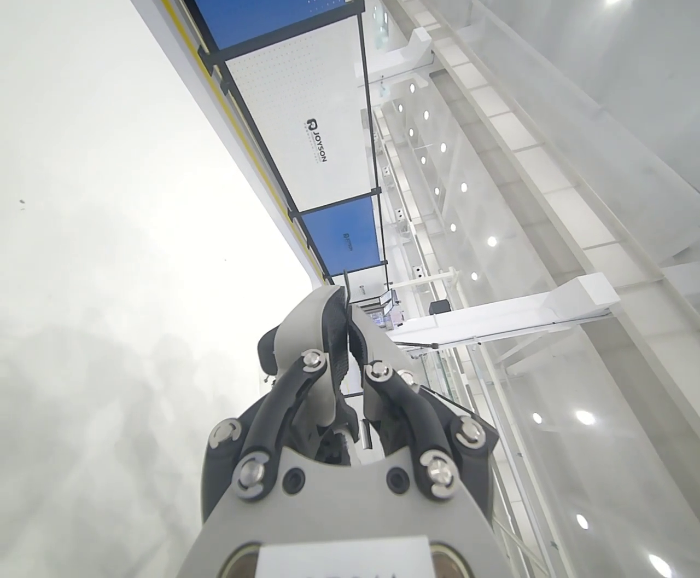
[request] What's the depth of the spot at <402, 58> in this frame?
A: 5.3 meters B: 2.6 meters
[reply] A
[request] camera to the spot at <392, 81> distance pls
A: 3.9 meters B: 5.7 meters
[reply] B
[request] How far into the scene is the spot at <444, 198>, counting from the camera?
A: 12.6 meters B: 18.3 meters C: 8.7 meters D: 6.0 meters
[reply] D
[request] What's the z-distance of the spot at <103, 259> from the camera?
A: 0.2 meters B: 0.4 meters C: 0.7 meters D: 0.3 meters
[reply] A
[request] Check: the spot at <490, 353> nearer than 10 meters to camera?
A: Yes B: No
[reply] A
